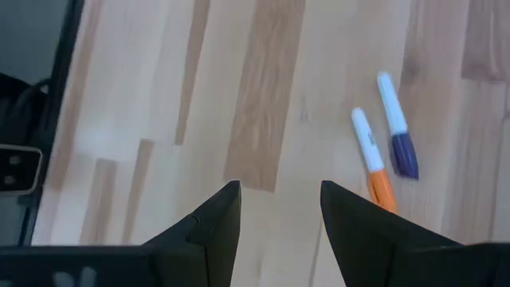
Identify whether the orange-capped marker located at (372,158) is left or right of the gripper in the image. Right
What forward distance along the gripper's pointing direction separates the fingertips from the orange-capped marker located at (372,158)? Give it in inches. Roughly 3.4 in
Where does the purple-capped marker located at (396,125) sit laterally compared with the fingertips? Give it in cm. Right 9.8 cm
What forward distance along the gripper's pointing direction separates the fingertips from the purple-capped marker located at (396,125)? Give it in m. Roughly 0.096 m
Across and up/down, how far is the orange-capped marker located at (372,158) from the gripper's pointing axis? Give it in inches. Right 3.1 in / down 0.9 in
